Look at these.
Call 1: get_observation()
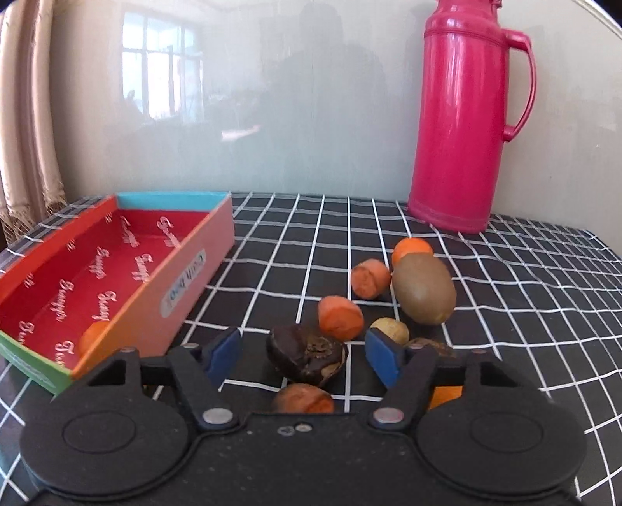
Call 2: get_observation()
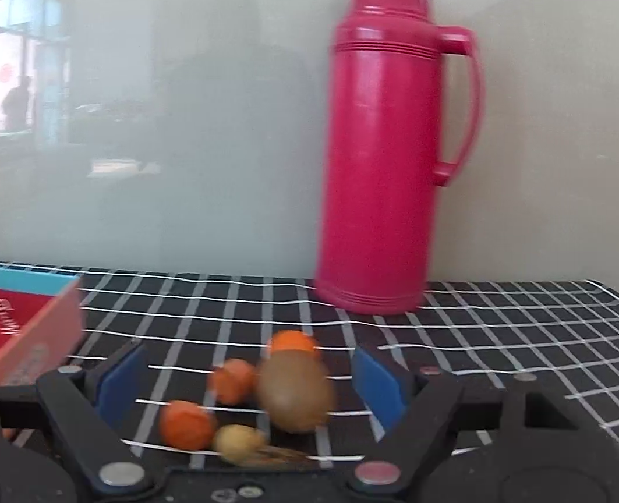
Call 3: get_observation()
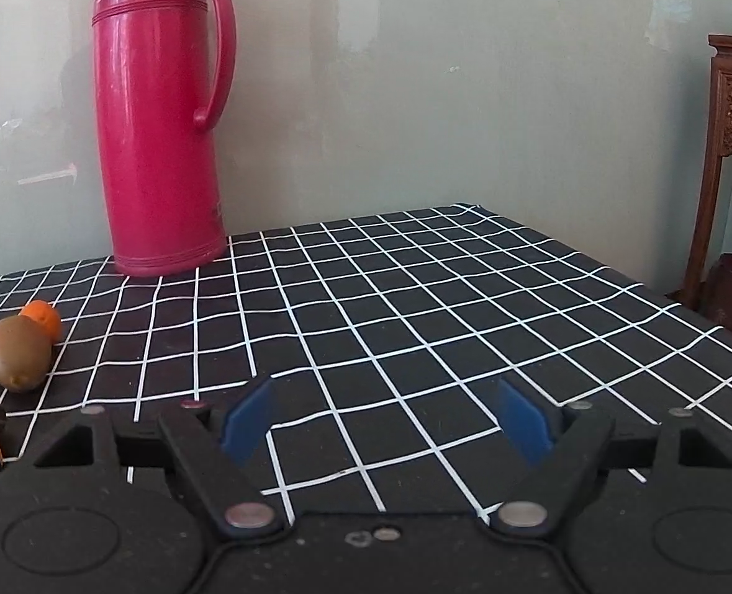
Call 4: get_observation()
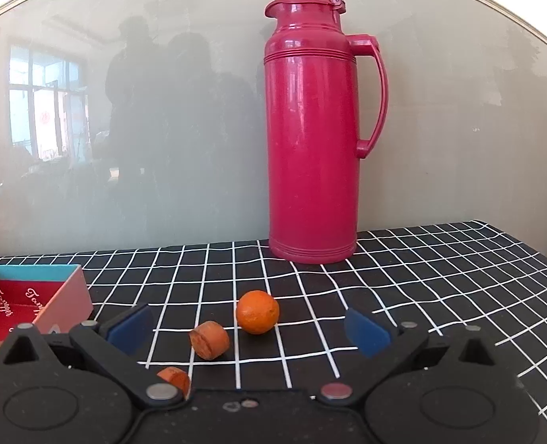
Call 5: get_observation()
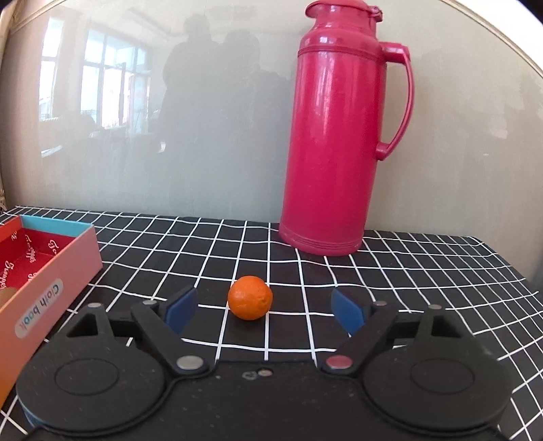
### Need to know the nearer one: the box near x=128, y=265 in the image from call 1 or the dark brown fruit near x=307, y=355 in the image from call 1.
dark brown fruit

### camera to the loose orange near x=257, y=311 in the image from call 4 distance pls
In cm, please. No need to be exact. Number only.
24

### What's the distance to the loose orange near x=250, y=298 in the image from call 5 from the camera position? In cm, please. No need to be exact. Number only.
20

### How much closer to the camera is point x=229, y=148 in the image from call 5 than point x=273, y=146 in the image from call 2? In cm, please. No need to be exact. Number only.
11

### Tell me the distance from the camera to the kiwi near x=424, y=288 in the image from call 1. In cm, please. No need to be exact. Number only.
19

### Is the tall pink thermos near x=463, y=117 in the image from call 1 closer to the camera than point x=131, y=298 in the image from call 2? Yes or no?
Yes

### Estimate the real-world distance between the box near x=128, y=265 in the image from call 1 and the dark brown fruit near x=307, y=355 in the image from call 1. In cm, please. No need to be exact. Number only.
23

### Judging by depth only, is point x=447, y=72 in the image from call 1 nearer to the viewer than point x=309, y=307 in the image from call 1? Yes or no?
No

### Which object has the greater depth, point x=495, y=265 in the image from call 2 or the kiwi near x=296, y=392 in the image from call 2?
point x=495, y=265 in the image from call 2

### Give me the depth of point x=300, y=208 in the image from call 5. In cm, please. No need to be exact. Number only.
34

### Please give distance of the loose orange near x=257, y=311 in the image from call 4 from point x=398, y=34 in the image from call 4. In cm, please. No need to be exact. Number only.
52

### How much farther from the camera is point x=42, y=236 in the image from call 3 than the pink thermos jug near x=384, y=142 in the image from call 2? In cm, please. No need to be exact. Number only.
7

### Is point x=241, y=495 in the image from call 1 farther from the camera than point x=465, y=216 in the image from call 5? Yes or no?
No

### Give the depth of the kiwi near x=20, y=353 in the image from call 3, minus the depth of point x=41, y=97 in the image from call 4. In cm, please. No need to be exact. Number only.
-13

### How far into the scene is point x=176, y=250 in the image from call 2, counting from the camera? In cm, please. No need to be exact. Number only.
55

